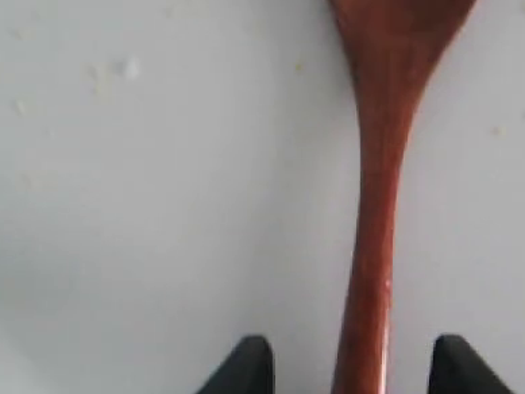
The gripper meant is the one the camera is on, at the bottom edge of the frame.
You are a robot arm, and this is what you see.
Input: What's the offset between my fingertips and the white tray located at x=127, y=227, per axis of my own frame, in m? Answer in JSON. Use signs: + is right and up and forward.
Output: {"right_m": -0.050, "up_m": 0.015, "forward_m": 0.038}
